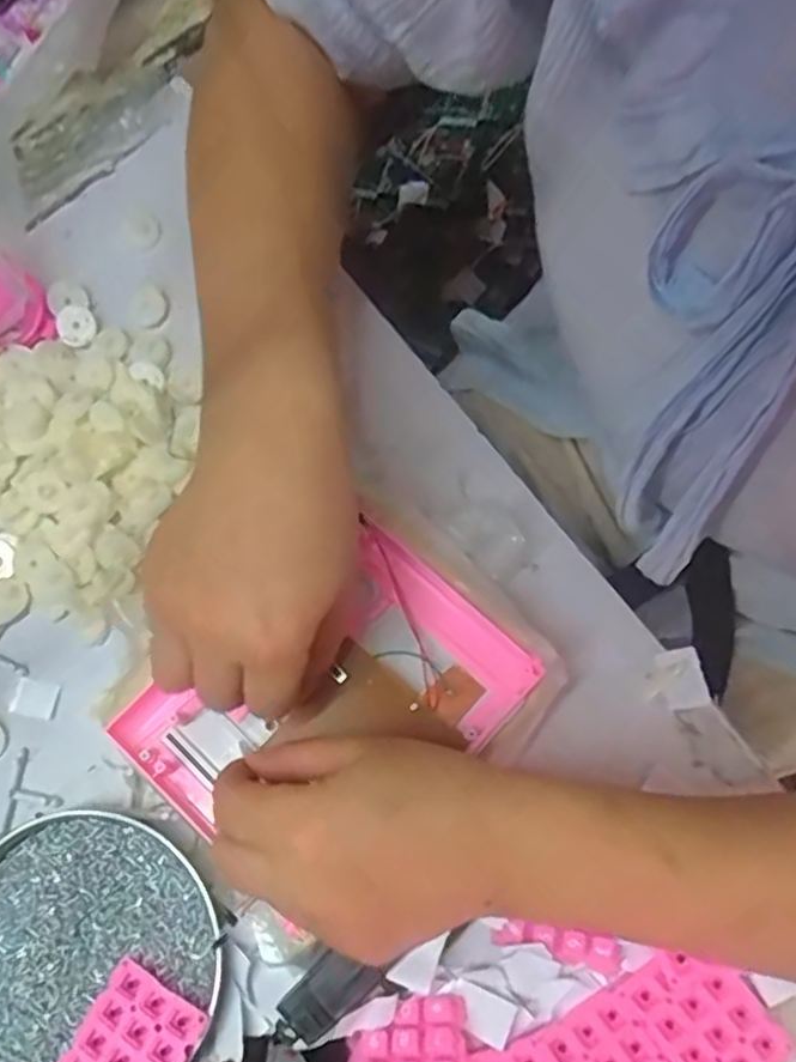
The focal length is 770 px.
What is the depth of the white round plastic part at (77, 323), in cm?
45.0
